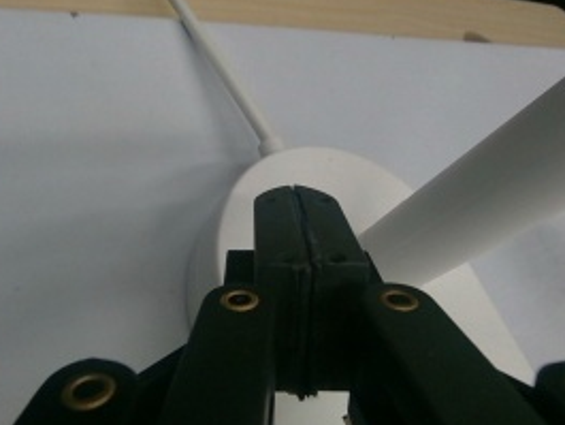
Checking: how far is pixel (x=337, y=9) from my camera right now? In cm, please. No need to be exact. Roughly 33 cm.
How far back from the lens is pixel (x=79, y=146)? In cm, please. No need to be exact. Roughly 16 cm.
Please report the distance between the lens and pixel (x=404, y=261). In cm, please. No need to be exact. Roughly 13 cm.
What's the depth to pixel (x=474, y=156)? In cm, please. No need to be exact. Roughly 11 cm.
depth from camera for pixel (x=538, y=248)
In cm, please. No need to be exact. Roughly 26 cm.
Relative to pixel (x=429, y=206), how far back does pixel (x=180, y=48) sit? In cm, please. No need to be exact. Roughly 9 cm.
